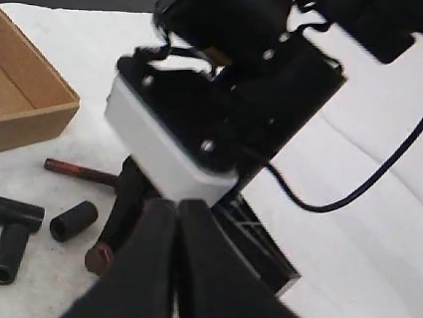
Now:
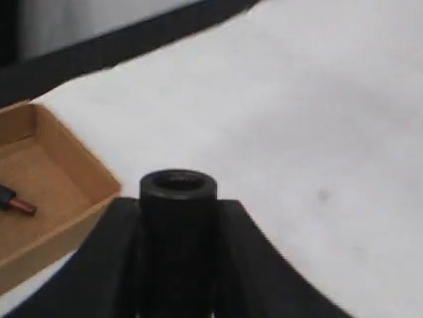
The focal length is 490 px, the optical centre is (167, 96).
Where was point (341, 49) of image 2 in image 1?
hidden
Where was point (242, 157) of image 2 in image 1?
hidden
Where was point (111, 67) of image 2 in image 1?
[53, 8]
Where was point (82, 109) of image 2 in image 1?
[25, 30]
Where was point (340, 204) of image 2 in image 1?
hidden
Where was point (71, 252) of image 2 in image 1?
[13, 146]
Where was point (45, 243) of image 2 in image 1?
[3, 121]
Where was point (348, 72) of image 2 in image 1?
hidden
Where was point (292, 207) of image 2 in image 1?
hidden
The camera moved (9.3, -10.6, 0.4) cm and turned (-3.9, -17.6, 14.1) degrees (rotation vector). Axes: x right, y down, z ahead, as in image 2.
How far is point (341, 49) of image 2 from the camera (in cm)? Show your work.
Same point in image 1: hidden, so can't triangulate
Estimated depth: about 74.7 cm
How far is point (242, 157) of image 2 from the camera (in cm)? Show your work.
Same point in image 1: hidden, so can't triangulate
Estimated depth: about 54.4 cm
